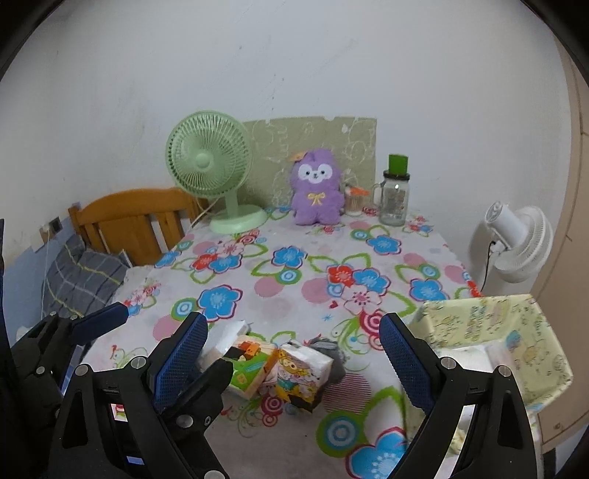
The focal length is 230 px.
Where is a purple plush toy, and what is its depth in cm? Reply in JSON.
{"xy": [317, 200], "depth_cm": 55.7}
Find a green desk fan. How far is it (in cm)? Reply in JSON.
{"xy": [209, 157], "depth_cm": 43.3}
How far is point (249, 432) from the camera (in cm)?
18.4
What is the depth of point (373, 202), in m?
0.672
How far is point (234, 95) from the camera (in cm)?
54.1
